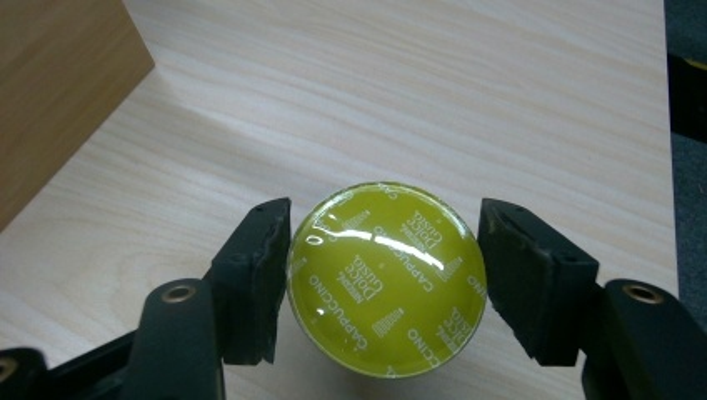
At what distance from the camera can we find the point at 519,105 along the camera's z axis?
0.658 feet

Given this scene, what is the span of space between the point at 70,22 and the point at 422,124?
0.16m

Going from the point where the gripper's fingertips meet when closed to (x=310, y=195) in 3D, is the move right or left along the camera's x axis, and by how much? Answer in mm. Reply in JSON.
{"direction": "left", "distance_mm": 28}

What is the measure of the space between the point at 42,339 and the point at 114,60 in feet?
0.40

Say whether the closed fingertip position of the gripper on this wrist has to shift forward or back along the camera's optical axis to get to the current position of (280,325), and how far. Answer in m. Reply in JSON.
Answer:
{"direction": "forward", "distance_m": 0.025}

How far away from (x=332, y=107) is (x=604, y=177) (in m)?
0.14

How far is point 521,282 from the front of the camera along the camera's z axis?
78 millimetres

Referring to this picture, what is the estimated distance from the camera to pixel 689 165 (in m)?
1.13

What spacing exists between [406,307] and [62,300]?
13.6cm

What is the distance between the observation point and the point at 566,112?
0.660ft

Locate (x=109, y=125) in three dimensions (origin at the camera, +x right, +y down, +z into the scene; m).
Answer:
(-0.117, -0.036, 0.173)

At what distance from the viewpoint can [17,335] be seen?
131 mm

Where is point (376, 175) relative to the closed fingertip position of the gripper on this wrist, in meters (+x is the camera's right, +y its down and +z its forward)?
(0.002, -0.020, 0.060)

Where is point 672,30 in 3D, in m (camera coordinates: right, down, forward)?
(1.278, -0.678, 1.435)

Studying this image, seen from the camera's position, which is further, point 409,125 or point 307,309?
point 409,125

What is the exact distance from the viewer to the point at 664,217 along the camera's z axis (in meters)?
0.18

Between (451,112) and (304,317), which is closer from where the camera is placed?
(304,317)

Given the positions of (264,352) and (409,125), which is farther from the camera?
(409,125)

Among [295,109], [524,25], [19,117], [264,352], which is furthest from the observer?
[524,25]

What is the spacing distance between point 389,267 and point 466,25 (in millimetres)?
201

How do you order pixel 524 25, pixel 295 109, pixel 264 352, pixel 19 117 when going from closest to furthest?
pixel 264 352 → pixel 19 117 → pixel 295 109 → pixel 524 25

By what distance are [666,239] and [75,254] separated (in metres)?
0.26

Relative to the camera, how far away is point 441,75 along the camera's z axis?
206 mm

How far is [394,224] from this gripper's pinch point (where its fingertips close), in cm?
2.3

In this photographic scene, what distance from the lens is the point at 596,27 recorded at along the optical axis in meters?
0.24

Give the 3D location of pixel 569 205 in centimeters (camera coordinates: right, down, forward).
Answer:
(10.5, 0.2, 17.4)

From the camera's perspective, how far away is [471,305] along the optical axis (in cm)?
8.5
